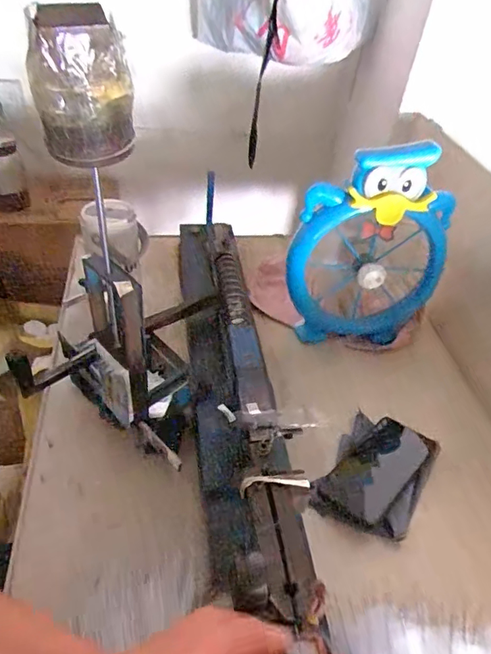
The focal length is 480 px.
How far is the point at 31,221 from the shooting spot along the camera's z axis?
1135 millimetres

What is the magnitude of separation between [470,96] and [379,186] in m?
0.584

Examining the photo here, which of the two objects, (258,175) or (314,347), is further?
(258,175)

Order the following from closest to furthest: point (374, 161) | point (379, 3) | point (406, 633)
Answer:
point (406, 633), point (374, 161), point (379, 3)

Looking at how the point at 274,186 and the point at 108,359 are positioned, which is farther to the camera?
the point at 274,186

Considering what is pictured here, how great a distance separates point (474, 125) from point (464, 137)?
0.031 m

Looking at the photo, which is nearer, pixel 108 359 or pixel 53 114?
pixel 53 114

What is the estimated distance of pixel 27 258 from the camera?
1191 millimetres

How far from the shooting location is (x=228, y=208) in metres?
1.399

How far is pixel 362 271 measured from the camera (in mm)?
685

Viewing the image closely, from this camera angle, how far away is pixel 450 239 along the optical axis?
726mm

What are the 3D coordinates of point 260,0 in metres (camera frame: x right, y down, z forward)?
(0.028, -0.579, 0.843)

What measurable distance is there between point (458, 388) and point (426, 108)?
576mm

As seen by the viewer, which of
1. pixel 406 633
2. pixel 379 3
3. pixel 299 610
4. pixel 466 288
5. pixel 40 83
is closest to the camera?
pixel 40 83

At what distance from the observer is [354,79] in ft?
3.483

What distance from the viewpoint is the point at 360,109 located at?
44.94 inches

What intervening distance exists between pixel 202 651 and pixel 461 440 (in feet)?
1.641

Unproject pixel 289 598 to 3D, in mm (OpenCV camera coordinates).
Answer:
(31, 190, 344)

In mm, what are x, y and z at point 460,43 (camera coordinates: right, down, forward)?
(394, -520, 874)

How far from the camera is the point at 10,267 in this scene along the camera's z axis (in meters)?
1.199

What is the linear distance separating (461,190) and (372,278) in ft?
0.581

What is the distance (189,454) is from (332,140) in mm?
919

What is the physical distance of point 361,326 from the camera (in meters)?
0.778
